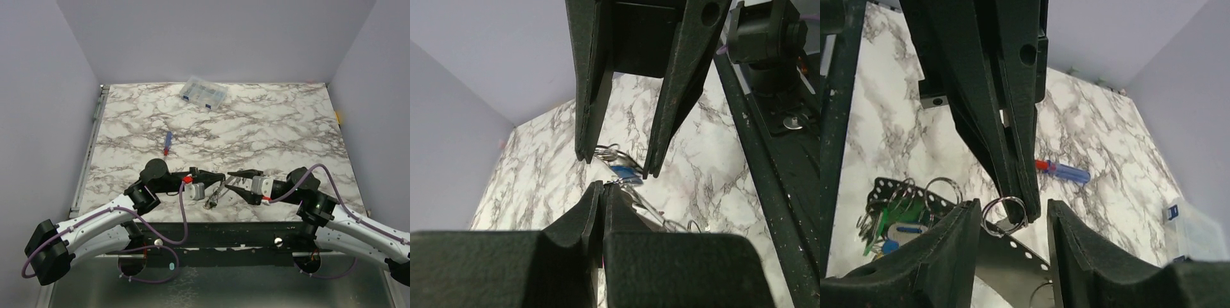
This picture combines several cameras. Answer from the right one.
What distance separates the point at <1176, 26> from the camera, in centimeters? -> 84.8 centimeters
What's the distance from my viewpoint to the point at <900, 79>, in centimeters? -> 52.2 centimeters
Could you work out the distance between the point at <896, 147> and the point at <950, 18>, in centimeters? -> 34.0 centimeters
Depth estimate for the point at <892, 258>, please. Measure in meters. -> 0.081 meters
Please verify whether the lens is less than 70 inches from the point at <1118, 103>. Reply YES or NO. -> YES
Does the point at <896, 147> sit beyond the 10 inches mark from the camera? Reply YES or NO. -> YES
